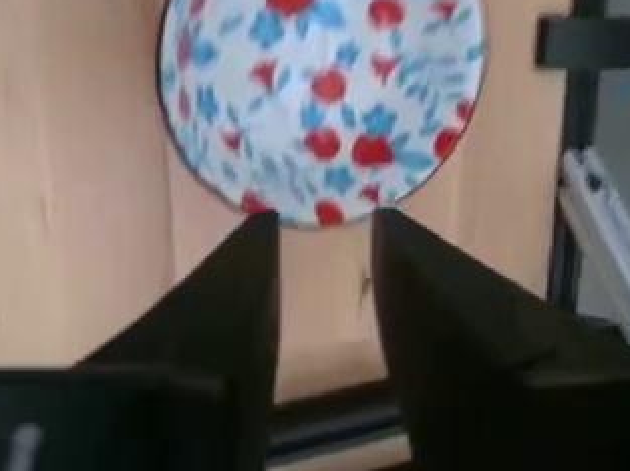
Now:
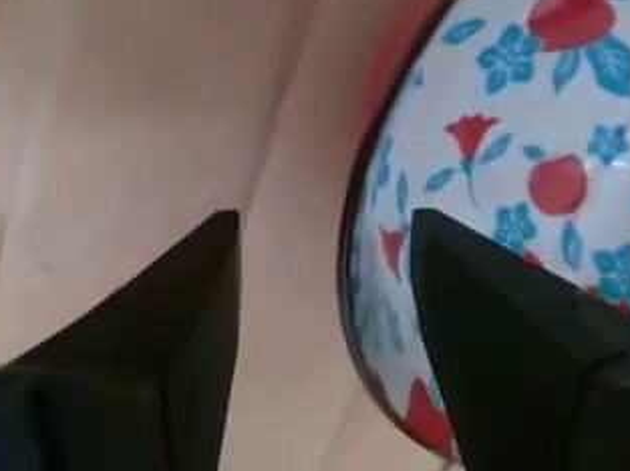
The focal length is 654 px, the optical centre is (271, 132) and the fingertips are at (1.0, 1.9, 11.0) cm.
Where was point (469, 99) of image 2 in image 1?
[255, 56]
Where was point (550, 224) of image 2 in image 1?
[332, 109]
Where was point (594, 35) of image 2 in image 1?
out of view
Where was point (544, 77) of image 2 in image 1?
[292, 32]
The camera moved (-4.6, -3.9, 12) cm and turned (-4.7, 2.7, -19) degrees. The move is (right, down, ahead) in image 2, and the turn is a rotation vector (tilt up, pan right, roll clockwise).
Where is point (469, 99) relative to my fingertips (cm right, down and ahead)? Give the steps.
Match in image 1: (255, 56)
Lens distortion: small
Without the rotation = (255, 56) rotated by (4.7, -2.7, 19) degrees = (259, -4)
Disparity in x = 259 − 469 = -210 px
Pixels from centre = 259 − 271 = -12 px
Depth = (focal length × move right − pixels from centre × move ahead) / disparity = (654 × (-4.6) − (-12) × 12) / (-210) = (-3008.4 − (-144)) / (-210) = -2864.4 / (-210) = 13.6 cm
Right of the camera = (x − centre x) × depth / focal length = (469 − 271) × 13.6 / 654 = 4.1 cm
Down from the camera = (y − centre y) × depth / focal length = (99 − 132) × 13.6 / 654 = -0.7 cm
From the fingertips = (right, down, depth) − fingertips = (4.1, -0.7, 13.6) − (1.0, 1.9, 11.0) = (3.1, -2.6, 2.6) cm
Between the fingers? no
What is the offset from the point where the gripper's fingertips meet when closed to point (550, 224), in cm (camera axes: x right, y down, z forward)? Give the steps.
Match in image 1: (332, 109)
Lens distortion: small
Without the rotation = (332, 109) rotated by (4.7, -2.7, 19) degrees = (315, 72)
Disparity in x = 315 − 550 = -235 px
Pixels from centre = 315 − 271 = 44 px
Depth = (focal length × move right − pixels from centre × move ahead) / disparity = (654 × (-4.6) − 44 × 12) / (-235) = (-3008.4 − 528) / (-235) = -3536.4 / (-235) = 15.0 cm
Right of the camera = (x − centre x) × depth / focal length = (550 − 271) × 15.0 / 654 = 6.4 cm
Down from the camera = (y − centre y) × depth / focal length = (224 − 132) × 15.0 / 654 = 2.1 cm
From the fingertips = (right, down, depth) − fingertips = (6.4, 2.1, 15.0) − (1.0, 1.9, 11.0) = (5.4, 0.2, 4.0) cm
Between the fingers? no
